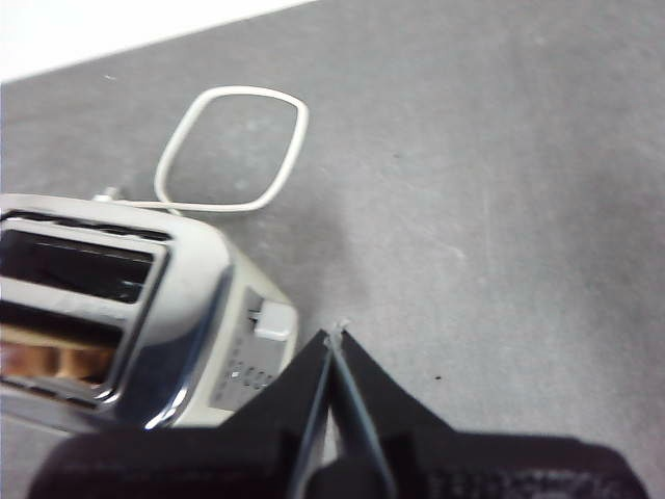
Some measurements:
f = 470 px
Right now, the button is twenty-one centimetres from the gripper tips.
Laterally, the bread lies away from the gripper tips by seventeen centimetres to the left.
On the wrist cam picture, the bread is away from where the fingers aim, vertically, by nine centimetres down.
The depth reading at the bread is twenty-eight centimetres.
